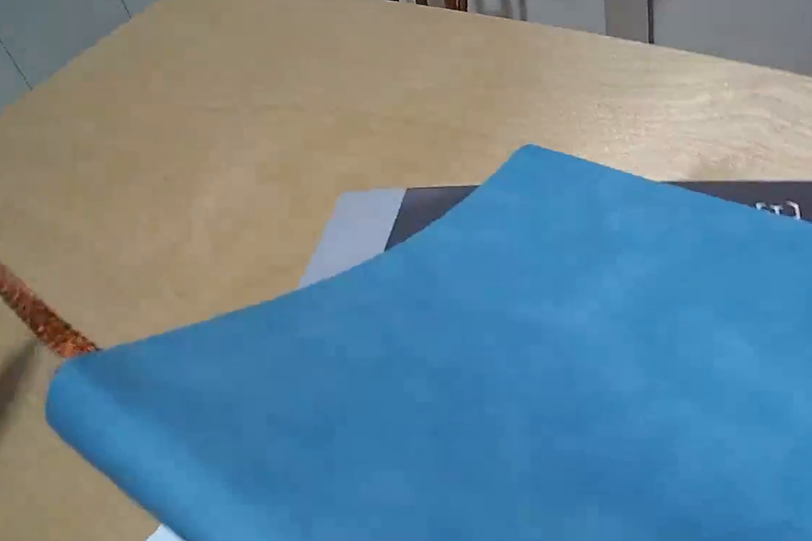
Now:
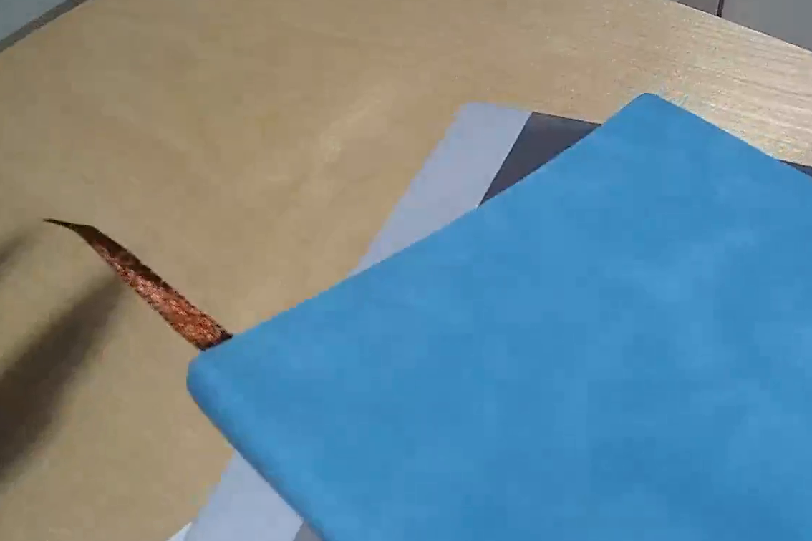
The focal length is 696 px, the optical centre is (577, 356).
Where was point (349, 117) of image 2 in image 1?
[226, 175]
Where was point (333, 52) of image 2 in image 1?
[215, 119]
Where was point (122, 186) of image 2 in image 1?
[33, 270]
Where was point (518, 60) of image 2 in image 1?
[380, 97]
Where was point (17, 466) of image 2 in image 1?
out of view
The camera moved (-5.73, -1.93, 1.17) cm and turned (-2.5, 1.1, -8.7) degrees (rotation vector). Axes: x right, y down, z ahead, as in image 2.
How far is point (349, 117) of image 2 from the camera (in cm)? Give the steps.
Same point in image 1: (226, 175)
Lens distortion: too large to triangulate
Depth: about 30.7 cm
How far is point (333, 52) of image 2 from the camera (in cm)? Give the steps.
Same point in image 1: (215, 119)
Lens distortion: too large to triangulate
Depth: about 33.9 cm
